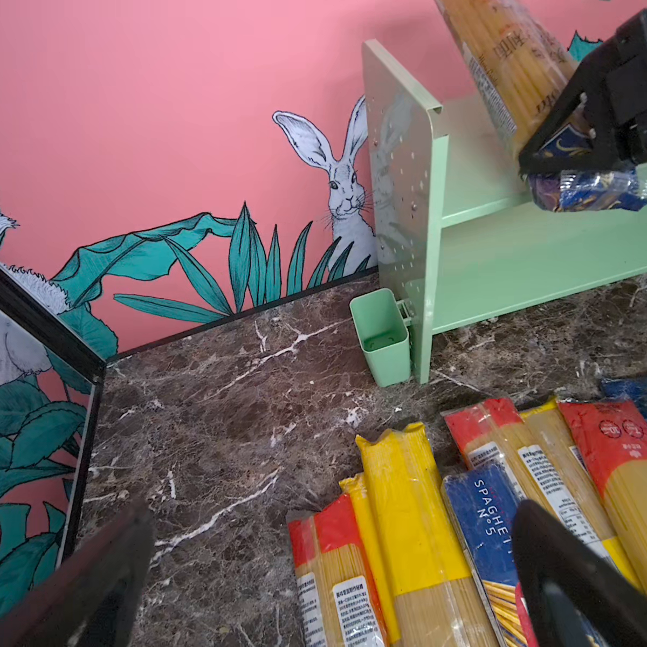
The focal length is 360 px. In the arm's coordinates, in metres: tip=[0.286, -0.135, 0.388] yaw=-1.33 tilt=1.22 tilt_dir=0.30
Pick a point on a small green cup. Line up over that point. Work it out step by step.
Small green cup: pixel (378, 317)
Where the gripper would land: (387, 630)
Gap right in the image ≈ 0.026 m (measured in the arm's xy plane; from this camera angle, the point appears left of the landing spot)
Gap up in the image ≈ 0.321 m
Image right, in the arm's axes = (cos(yaw), sin(yaw)) = (cos(-1.33), sin(-1.33)) = (0.238, -0.971)
Image up, in the arm's axes = (-sin(yaw), cos(yaw)) = (0.971, 0.238)
Move = gap right * image right + gap up * image up = 0.026 * (0.238, -0.971) + 0.321 * (0.971, 0.238) = (0.318, 0.051) m
New position = tip + move = (0.286, -0.135) + (0.318, 0.051) = (0.604, -0.084) m
Length of the move = sqrt(0.318^2 + 0.051^2) = 0.322 m
Lined up before the move (within 0.02 m)? 0.322 >= 0.02, so no
